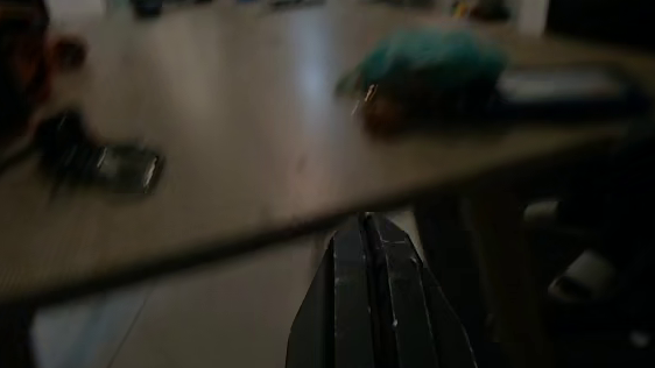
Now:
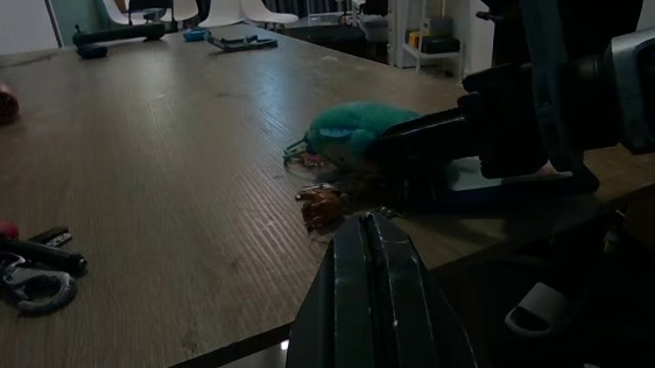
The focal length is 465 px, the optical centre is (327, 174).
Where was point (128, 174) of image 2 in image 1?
[194, 99]
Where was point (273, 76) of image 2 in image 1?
[322, 26]
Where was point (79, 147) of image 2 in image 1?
[146, 81]
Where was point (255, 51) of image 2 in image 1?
[304, 8]
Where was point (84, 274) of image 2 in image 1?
[165, 167]
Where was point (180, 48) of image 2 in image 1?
[230, 7]
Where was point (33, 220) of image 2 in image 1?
[112, 131]
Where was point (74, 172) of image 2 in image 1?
[144, 99]
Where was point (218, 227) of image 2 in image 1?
[284, 135]
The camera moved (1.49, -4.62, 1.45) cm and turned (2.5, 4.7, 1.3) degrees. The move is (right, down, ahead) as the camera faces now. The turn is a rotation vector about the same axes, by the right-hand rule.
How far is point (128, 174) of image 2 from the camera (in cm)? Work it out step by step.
Match in image 1: (194, 99)
Lens distortion: small
With the camera's turn undone = (194, 99) rotated by (-2.5, -4.7, -1.3) degrees = (151, 121)
Shift in y = 121 − 174 = -53 px
Pixels from centre = 121 − 174 = -53 px
Depth = (focal length × move down − pixels from centre × move ahead) / shift = (465 × (-4.62) − (-53) × 1.45) / (-53) = (-2148.3 − (-76.85)) / (-53) = -2071.45 / (-53) = 39.1 cm
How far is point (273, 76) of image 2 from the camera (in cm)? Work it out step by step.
Match in image 1: (322, 26)
Lens distortion: small
With the camera's turn undone = (322, 26) rotated by (-2.5, -4.7, -1.3) degrees = (281, 48)
Shift in y = 48 − 76 = -28 px
Pixels from centre = 48 − 174 = -126 px
Depth = (focal length × move down − pixels from centre × move ahead) / shift = (465 × (-4.62) − (-126) × 1.45) / (-28) = (-2148.3 − (-182.7)) / (-28) = -1965.6 / (-28) = 70.2 cm
